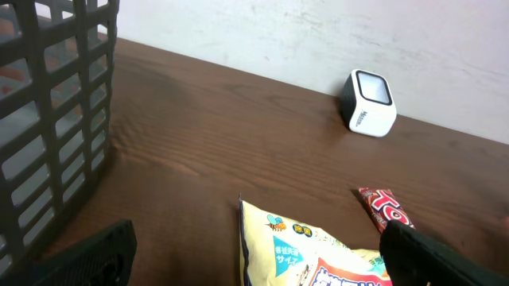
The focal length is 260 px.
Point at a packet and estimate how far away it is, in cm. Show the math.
Location: (386, 210)
Opposite edges: (371, 217), (396, 202)
Span in pixels = √((396 − 371)² + (217 − 202)²) = 29 px
Actual span ≈ 3.9 cm
Distance = focal length × actual span / span in pixels = 260 × 3.9 / 29 = 35.0 cm
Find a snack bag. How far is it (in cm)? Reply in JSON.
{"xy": [292, 254], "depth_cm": 19.9}
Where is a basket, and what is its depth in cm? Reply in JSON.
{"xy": [57, 32], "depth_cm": 12.6}
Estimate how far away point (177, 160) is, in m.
0.32
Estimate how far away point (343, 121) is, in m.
0.52
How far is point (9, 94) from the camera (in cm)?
11.3
